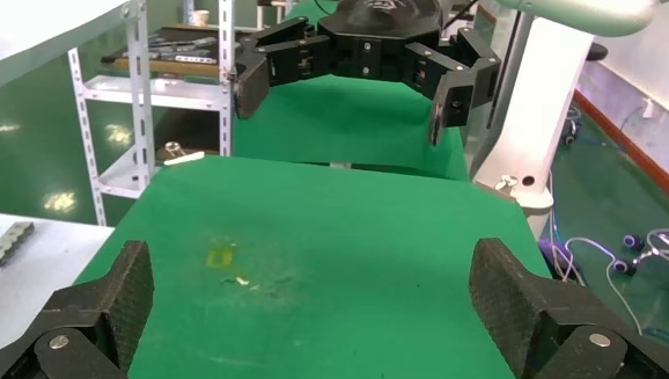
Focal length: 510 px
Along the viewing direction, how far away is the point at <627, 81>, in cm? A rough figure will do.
332

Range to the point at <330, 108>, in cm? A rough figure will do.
148

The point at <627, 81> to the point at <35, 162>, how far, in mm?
3428

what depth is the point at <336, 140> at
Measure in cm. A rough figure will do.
154

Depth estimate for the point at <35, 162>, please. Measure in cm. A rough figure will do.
235

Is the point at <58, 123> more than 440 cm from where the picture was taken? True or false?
false

